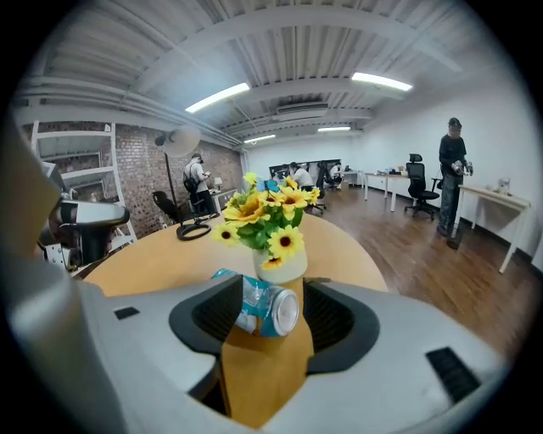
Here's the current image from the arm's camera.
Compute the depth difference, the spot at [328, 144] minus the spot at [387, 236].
Roughly 342 centimetres farther from the camera.
